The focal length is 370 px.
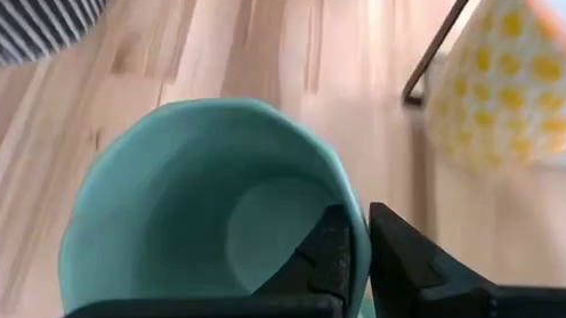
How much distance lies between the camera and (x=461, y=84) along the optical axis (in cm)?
17.0

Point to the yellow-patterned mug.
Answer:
(520,88)

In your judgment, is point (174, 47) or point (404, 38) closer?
point (174, 47)

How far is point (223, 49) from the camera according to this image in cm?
28.0

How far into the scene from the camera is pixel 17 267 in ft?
0.699

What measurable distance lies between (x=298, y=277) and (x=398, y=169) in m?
0.206

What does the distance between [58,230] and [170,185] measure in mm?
132

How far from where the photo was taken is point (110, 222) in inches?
4.42

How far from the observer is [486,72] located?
5.85 inches

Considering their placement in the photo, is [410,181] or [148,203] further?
[410,181]

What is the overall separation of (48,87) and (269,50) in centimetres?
14.9

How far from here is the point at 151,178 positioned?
121 millimetres

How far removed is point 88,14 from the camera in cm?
26.9

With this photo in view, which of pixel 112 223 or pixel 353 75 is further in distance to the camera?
pixel 353 75

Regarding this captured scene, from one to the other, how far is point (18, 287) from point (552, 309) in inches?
9.71

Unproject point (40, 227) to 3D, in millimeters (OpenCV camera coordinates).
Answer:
(-135, 38, 222)

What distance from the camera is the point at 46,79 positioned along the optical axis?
258mm

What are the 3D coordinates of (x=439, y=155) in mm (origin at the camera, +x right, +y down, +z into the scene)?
(94, -2, 213)
